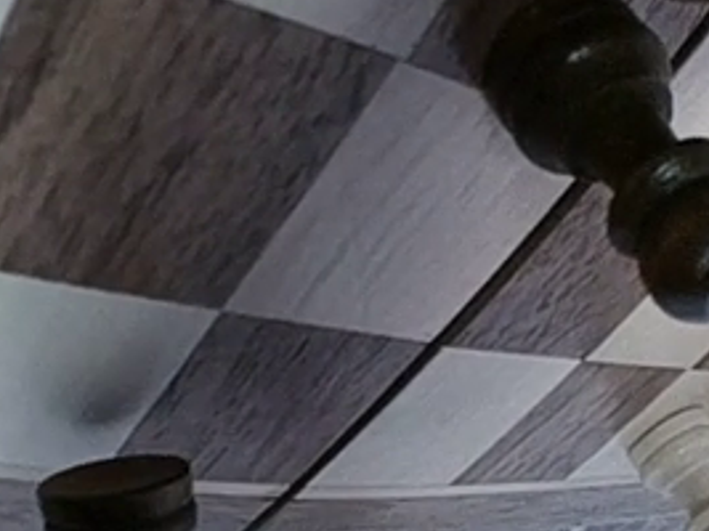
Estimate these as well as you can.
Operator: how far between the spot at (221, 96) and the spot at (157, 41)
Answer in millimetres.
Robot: 8 millimetres
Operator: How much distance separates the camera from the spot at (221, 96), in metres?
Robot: 0.068 metres
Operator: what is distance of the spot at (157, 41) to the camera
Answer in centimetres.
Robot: 6.2 centimetres
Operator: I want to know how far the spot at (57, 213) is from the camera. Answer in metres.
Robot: 0.071 metres
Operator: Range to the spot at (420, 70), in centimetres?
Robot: 7.3 centimetres
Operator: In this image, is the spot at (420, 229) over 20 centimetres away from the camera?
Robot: Nope
